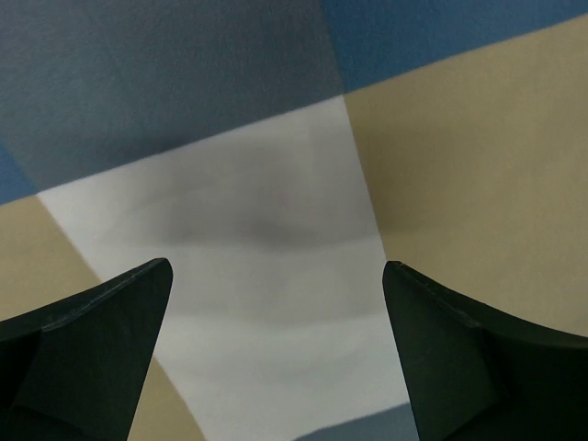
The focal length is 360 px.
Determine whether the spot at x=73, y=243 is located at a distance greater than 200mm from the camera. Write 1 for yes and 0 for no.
0
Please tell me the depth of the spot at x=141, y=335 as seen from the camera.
About 122mm
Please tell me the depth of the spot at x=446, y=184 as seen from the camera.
About 173mm
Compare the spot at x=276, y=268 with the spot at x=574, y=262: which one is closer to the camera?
The spot at x=276, y=268
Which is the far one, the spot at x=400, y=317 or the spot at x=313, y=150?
The spot at x=313, y=150
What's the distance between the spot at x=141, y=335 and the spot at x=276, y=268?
About 74mm
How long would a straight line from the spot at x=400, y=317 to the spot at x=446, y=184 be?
About 78mm
